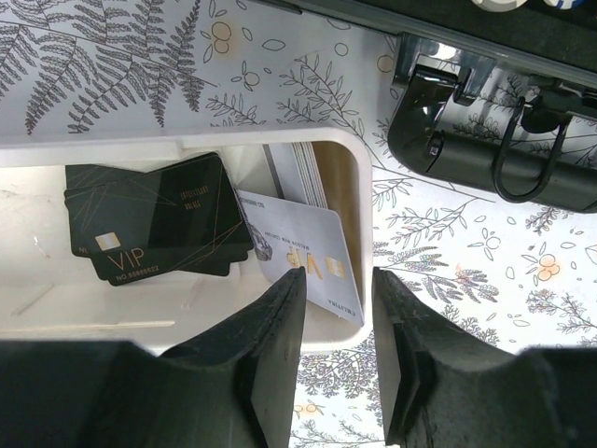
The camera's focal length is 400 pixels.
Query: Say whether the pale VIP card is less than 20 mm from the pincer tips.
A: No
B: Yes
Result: A
